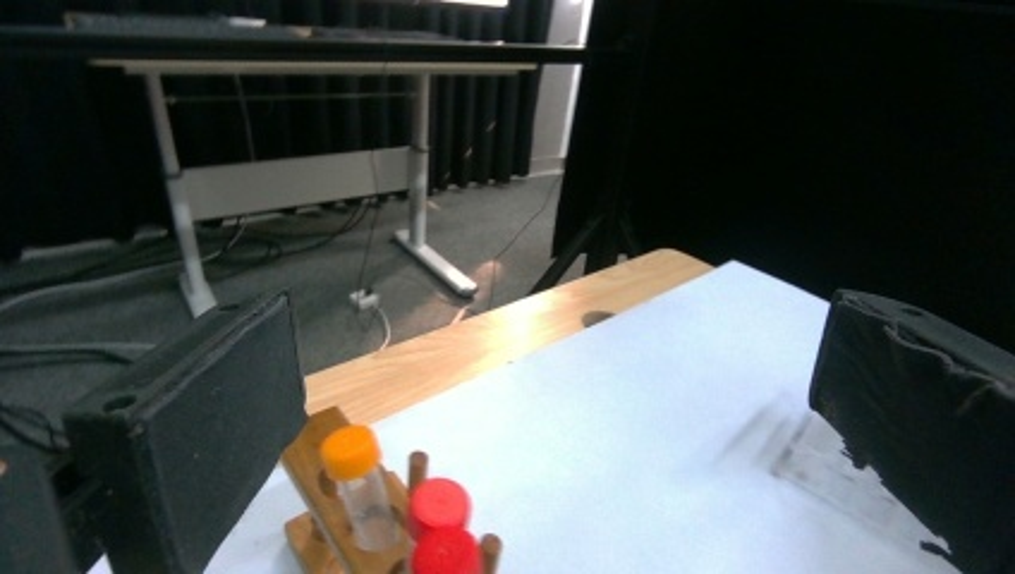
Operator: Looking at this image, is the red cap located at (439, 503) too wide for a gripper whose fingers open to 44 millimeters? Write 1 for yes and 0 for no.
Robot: 0
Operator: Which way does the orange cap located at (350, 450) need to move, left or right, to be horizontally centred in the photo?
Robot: right
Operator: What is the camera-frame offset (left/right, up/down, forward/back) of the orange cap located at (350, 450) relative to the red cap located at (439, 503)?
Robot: left 36 millimeters; up 11 millimeters; forward 21 millimeters
